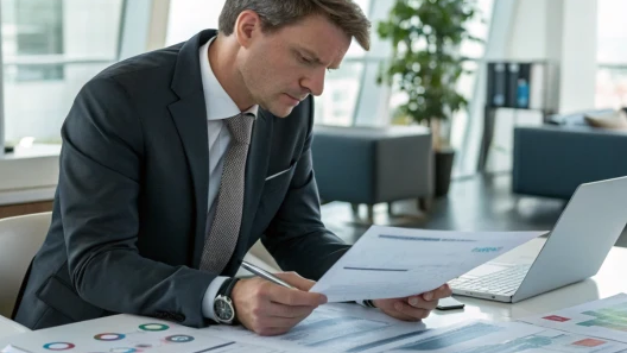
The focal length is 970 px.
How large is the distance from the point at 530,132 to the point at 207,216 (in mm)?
6668

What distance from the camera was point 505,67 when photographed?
32.3 feet

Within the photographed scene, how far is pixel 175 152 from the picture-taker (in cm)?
193

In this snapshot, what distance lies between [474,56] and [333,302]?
30.9ft

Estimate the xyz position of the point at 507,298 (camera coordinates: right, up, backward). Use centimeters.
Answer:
(38, -24, -188)

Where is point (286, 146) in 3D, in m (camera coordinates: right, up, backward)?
(-0.06, 0.07, -2.19)

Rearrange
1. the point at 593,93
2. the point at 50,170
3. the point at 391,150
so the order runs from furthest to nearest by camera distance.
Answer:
the point at 593,93 → the point at 391,150 → the point at 50,170

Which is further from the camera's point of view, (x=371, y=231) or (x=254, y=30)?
(x=254, y=30)

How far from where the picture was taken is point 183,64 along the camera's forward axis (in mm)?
2015

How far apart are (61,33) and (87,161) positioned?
4846 millimetres

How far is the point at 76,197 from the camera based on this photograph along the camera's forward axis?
5.97ft

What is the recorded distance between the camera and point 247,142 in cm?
207

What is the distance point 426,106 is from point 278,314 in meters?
7.36

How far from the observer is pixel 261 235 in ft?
7.53

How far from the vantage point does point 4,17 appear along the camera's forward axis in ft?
19.9

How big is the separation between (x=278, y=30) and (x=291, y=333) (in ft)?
1.94

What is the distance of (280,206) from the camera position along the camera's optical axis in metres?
2.27

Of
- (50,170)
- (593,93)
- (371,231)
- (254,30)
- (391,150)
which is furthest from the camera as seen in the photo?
(593,93)

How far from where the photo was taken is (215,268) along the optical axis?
6.99ft

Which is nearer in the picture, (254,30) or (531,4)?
(254,30)

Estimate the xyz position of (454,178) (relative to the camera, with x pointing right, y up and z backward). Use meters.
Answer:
(1.52, -0.03, -10.51)

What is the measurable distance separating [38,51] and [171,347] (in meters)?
5.17

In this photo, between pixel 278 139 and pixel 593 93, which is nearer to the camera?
pixel 278 139
